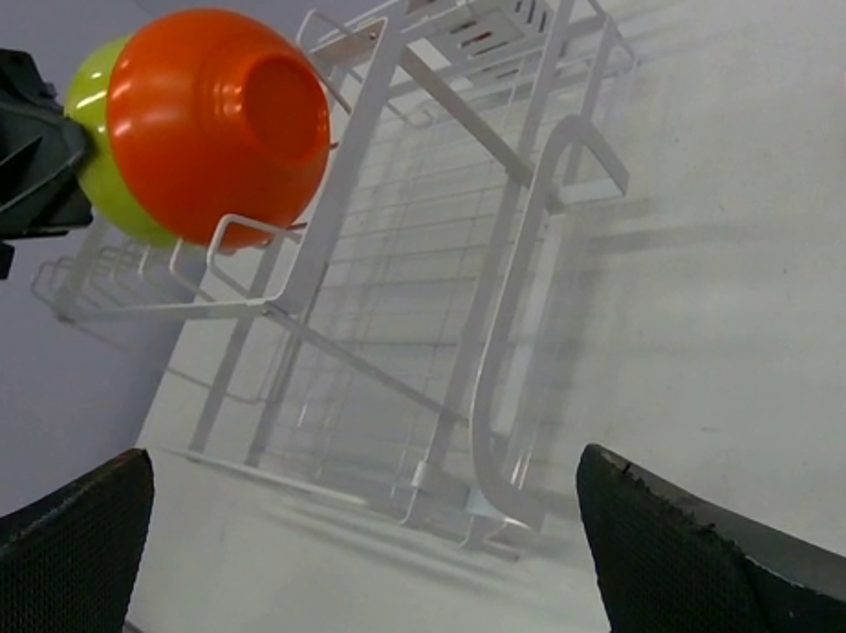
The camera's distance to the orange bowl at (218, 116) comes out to 11.7 inches.
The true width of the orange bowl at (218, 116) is 3.7 inches.
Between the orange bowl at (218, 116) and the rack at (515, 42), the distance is 15.0 inches.
